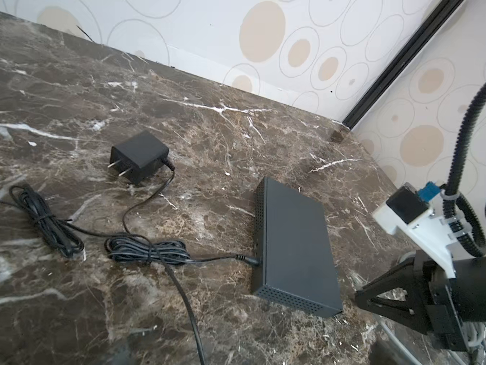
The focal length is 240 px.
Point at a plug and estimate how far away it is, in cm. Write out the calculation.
Position in the image: (139, 156)
Endpoints: (112, 167), (168, 147)
Span in pixels = √((168 - 112)² + (167 - 147)²) = 59 px
True span ≈ 6.0 cm
Depth = focal length · true span / span in pixels = 240 · 6.0 / 59 = 24.4 cm
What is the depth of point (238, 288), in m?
0.248
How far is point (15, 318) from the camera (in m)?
0.156
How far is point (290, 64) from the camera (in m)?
0.583
